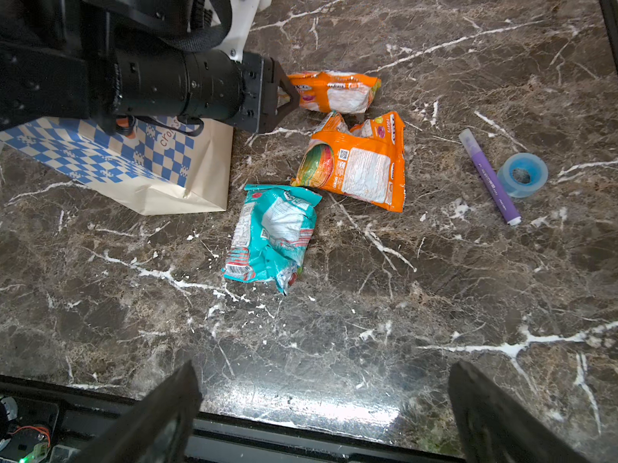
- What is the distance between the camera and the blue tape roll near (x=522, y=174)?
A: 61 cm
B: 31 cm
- B
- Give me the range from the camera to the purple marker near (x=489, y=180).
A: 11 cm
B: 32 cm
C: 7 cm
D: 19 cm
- B
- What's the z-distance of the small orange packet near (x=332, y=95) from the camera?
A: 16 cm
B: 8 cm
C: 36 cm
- C
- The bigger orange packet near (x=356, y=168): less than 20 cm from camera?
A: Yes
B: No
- B
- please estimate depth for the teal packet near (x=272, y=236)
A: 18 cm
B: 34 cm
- B
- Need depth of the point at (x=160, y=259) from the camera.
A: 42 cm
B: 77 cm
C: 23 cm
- A
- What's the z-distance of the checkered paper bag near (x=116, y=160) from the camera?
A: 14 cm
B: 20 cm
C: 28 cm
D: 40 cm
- C
